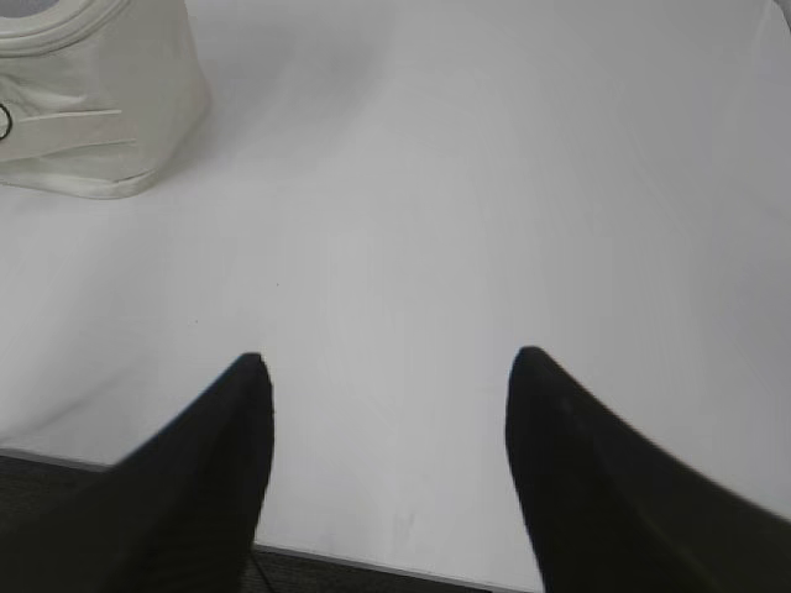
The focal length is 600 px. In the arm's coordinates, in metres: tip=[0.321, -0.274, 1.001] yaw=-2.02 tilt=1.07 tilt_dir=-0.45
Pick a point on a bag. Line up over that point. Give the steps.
Bag: pixel (105, 89)
Where the gripper would land: (388, 581)
Offset right in the image: about -0.148 m
Offset up in the image: about 0.227 m
Image right, in the arm's axes = (cos(yaw), sin(yaw)) = (cos(-2.02), sin(-2.02)) = (-0.434, -0.901)
Image up, in the arm's axes = (-sin(yaw), cos(yaw)) = (0.901, -0.434)
Move = offset right * image right + offset up * image up = -0.148 * (-0.434, -0.901) + 0.227 * (0.901, -0.434) = (0.269, 0.035) m
Goal = tip + move = (0.321, -0.274) + (0.269, 0.035) = (0.590, -0.239) m
Length of the move = sqrt(0.269^2 + 0.035^2) = 0.271 m
Lined up before the move (within 0.02 m)? 0.271 >= 0.02, so no
